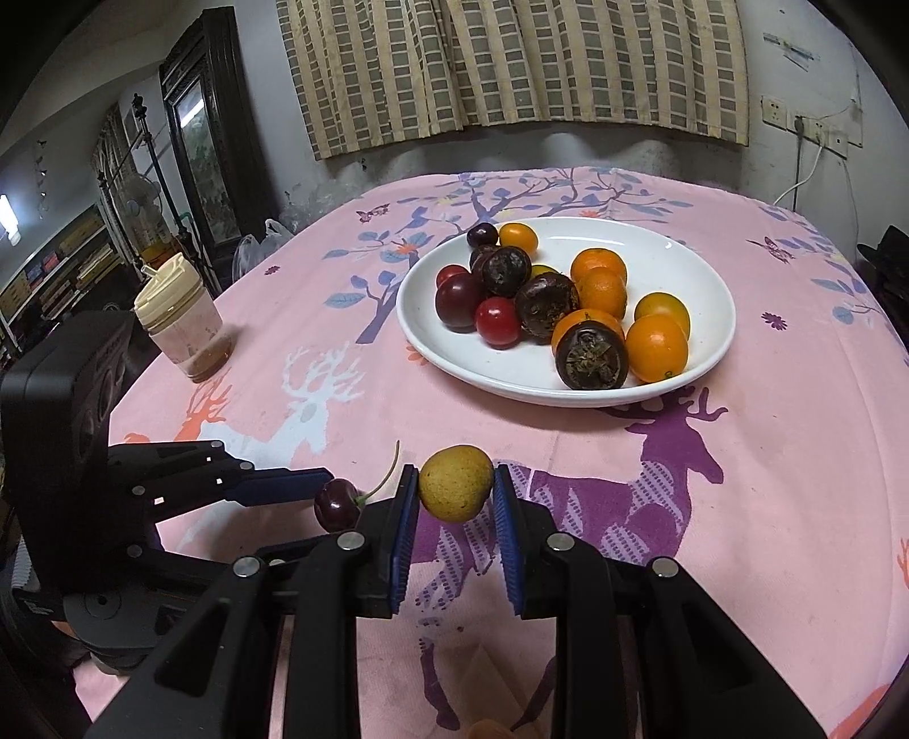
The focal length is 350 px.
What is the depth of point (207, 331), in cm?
28.6
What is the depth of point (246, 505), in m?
0.151
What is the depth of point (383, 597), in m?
0.065
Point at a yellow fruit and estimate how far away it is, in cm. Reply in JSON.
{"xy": [456, 484], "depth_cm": 11.0}
